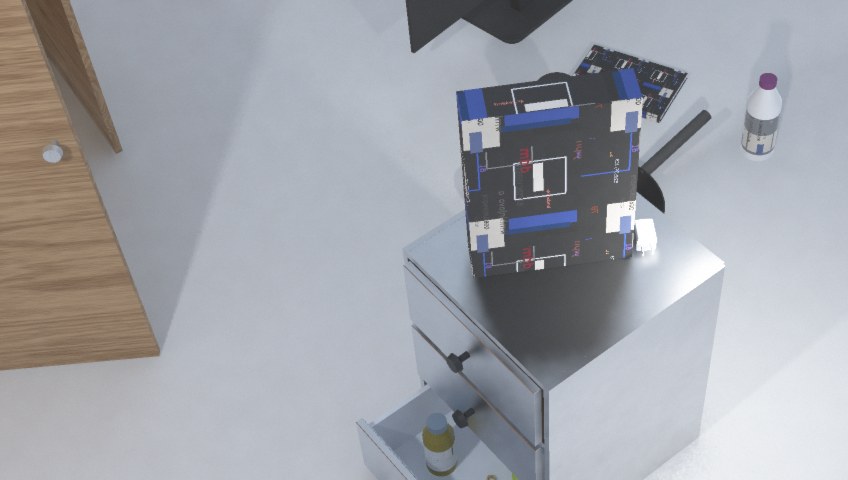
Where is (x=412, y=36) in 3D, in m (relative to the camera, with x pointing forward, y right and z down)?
(2.540, -0.022, -0.386)

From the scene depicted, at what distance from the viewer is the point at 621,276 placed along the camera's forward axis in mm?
1750

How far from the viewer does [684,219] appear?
235.2 centimetres

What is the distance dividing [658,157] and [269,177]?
71.4 cm

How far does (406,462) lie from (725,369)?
0.533 metres

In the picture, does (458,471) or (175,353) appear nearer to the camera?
(458,471)

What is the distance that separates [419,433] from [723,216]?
68.3 centimetres

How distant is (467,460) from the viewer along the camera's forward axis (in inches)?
80.96

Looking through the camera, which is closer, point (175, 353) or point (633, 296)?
point (633, 296)

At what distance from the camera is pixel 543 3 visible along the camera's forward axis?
273.8cm

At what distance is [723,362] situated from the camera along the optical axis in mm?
2152

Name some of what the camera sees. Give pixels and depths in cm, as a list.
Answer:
- charger (644, 235): 176.0 cm

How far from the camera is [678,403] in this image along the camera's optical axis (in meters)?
1.932

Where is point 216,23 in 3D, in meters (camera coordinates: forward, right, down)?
(2.791, -0.432, -0.451)

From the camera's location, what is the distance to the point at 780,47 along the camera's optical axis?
261.6 centimetres

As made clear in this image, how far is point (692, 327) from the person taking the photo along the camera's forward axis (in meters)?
1.801

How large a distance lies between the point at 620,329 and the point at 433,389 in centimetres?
38.4

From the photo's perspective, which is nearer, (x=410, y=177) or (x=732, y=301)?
(x=732, y=301)
